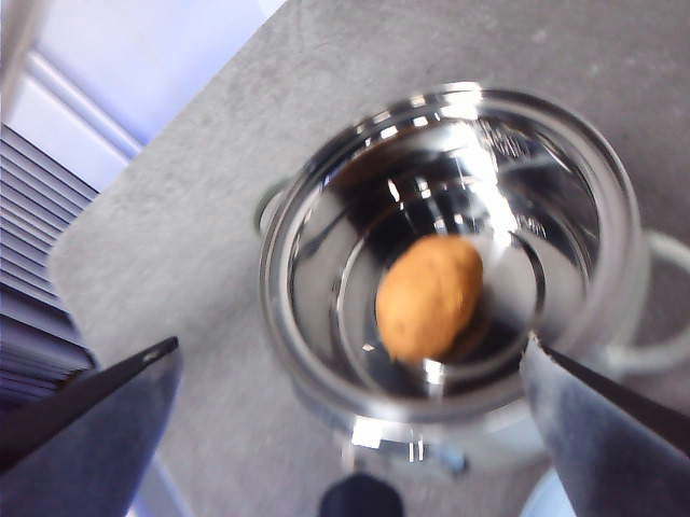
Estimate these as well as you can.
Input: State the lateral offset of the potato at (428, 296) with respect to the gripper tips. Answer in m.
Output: Right: 0.050 metres.
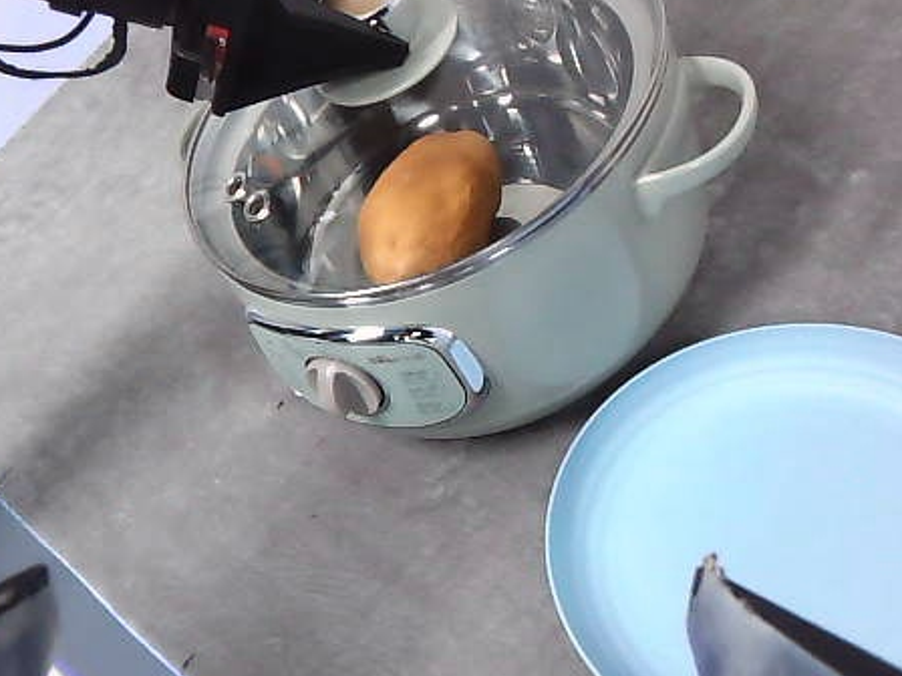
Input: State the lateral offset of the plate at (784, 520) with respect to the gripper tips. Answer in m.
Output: Right: 0.177 metres.
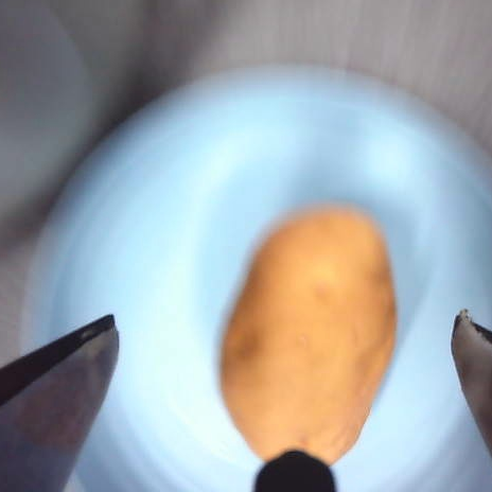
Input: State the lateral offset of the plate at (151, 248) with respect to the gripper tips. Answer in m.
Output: Left: 0.062 metres.
